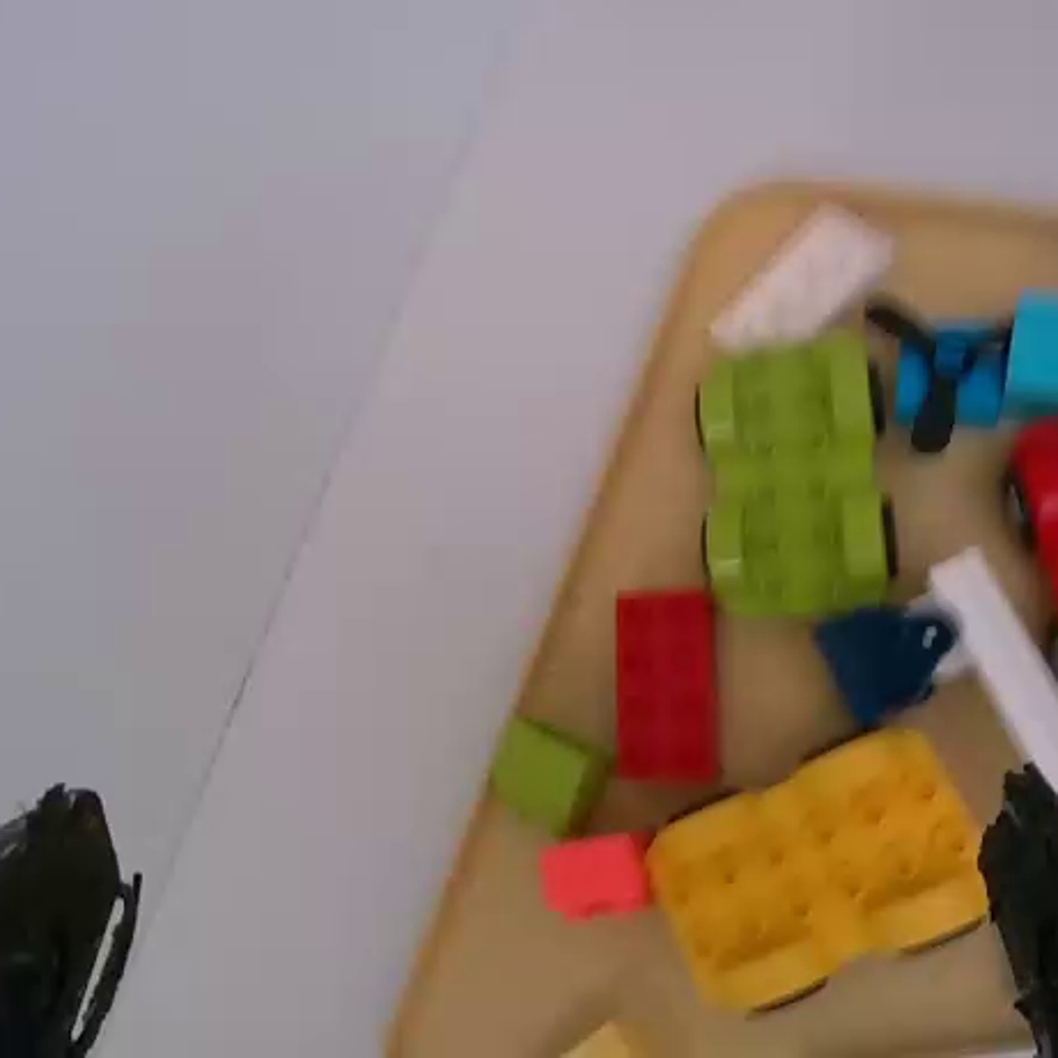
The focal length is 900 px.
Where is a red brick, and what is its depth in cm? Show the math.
Location: (666, 685)
Opposite edges: (667, 590), (667, 783)
Size in pixels = 783 − 590 = 193 px
Actual size ≈ 5.5 cm
Depth = focal length × actual size ÷ size in pixels = 900 × 5.5 ÷ 193 = 25.6 cm
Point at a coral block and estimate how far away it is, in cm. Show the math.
Location: (597, 875)
Opposite edges: (591, 839), (599, 914)
Size in pixels = √((599 − 591)² + (914 − 839)²) = 75 px
Actual size ≈ 2.1 cm
Depth = focal length × actual size ÷ size in pixels = 900 × 2.1 ÷ 75 = 25.2 cm
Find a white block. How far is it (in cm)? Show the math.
Location: (806, 278)
Opposite edges: (742, 352), (869, 226)
Size in pixels = √((869 − 742)² + (352 − 226)²) = 179 px
Actual size ≈ 5.1 cm
Depth = focal length × actual size ÷ size in pixels = 900 × 5.1 ÷ 179 = 25.6 cm
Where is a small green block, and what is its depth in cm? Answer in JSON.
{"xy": [547, 774], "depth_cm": 26.2}
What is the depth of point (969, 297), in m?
0.250
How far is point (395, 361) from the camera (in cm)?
33.1
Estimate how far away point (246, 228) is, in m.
0.355
